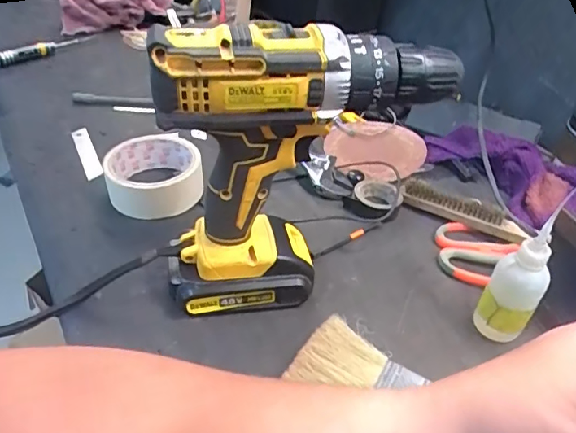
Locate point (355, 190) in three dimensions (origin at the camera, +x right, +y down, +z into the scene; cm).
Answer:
(6.9, -2.7, 50.1)

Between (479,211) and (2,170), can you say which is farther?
(2,170)

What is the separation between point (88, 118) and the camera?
65.0 centimetres

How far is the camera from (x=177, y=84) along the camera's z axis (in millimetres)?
263

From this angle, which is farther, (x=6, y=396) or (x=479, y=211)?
(x=479, y=211)

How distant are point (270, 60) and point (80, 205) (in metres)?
0.286

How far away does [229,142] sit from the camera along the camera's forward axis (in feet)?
1.007

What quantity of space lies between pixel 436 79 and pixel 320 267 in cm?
19.2

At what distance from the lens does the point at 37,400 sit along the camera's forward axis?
0.764 feet

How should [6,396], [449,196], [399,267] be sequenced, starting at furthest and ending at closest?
1. [449,196]
2. [399,267]
3. [6,396]

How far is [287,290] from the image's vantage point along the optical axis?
1.241 ft

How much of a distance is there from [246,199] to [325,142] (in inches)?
11.40

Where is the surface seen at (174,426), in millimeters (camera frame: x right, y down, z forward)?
(-49, 92, 212)

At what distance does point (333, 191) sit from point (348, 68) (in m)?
0.234

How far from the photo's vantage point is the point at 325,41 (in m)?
0.277

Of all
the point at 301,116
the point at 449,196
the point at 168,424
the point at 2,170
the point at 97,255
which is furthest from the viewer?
the point at 2,170

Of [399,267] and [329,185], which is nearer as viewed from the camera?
[399,267]

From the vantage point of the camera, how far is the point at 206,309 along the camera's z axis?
371 mm

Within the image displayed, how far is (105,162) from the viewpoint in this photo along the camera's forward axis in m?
0.471

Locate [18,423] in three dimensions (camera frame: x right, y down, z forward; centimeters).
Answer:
(-12.7, 9.8, 23.0)

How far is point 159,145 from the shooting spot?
1.638 ft

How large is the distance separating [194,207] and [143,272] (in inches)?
3.37

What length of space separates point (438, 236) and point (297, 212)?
0.455ft
